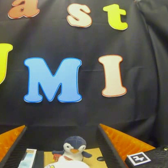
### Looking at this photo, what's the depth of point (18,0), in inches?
around 31.1 in

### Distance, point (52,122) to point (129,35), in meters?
around 0.911 m

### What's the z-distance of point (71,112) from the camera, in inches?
around 32.1 in

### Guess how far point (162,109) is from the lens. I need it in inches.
around 34.8 in

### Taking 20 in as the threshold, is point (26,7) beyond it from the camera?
yep

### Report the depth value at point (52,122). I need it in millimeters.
around 786 mm

